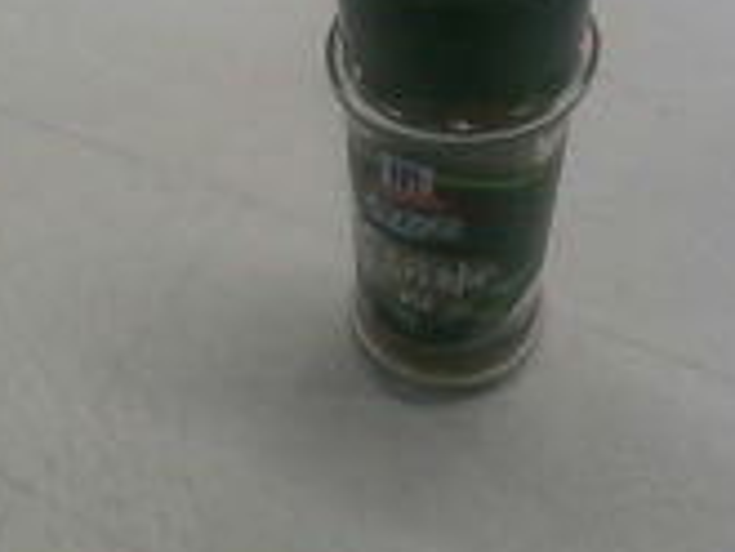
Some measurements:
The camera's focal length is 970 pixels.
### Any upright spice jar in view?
yes

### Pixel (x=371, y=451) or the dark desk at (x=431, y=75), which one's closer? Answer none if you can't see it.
none

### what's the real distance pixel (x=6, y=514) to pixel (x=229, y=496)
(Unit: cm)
about 4.9 cm

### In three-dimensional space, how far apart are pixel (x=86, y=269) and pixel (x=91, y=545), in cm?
about 7.5 cm

